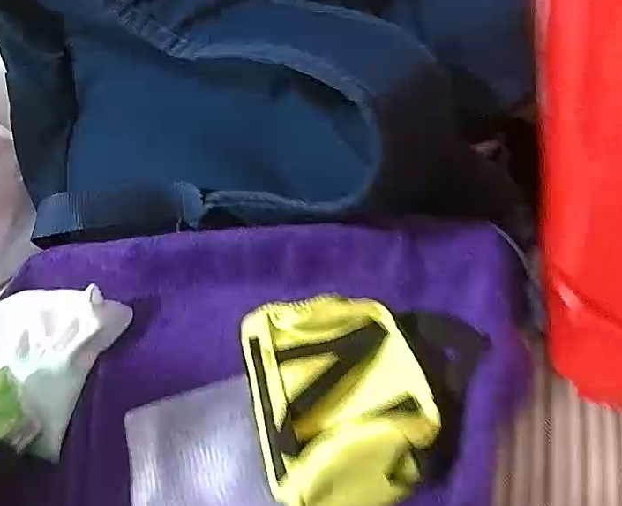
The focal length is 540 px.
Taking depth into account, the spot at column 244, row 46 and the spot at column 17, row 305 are 20.2 cm apart.
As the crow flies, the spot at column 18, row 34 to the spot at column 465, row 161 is 33.8 cm.
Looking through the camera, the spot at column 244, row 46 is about 23.2 cm away.
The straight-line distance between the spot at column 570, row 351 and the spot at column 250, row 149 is 22.4 cm.
